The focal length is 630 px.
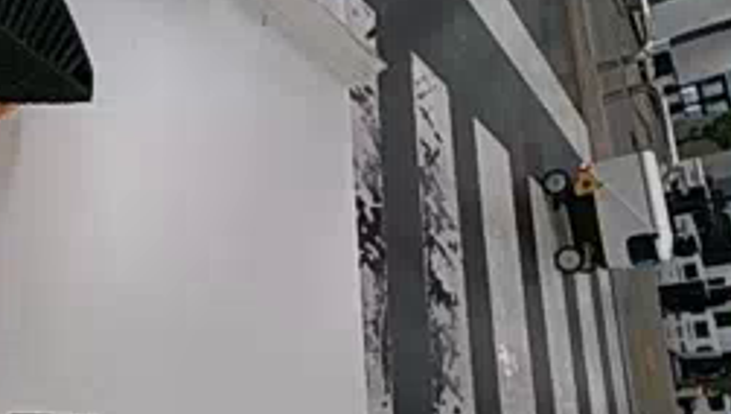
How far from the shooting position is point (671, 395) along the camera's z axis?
24.937 ft

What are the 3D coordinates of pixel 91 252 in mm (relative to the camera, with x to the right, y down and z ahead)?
(-162, 27, 362)

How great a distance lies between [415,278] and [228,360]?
207.8 centimetres

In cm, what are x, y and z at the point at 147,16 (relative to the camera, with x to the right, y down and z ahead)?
(-15.5, -13.4, 44.8)

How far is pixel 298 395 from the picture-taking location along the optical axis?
1.622ft

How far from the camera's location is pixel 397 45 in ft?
9.284

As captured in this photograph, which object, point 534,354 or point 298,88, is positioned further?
point 534,354

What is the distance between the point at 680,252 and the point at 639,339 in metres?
2.418

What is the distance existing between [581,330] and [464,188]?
212.1 cm

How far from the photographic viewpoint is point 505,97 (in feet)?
13.752

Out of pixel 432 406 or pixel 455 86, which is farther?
pixel 455 86

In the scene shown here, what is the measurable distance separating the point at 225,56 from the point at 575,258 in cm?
421.4

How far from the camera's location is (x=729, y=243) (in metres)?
9.206

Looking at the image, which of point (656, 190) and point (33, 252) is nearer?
point (33, 252)

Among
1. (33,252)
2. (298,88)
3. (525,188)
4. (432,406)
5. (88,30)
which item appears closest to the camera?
(33,252)

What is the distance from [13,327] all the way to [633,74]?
7783mm

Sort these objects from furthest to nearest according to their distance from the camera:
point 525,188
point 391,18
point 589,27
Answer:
point 589,27 → point 525,188 → point 391,18

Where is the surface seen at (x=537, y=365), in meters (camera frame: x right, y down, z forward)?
(0.972, 0.909, 3.609)

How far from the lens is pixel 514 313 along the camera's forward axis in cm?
345.4

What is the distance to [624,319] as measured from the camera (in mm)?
6306

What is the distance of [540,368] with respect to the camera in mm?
3673

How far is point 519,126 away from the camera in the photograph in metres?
4.337

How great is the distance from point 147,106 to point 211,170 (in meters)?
0.067
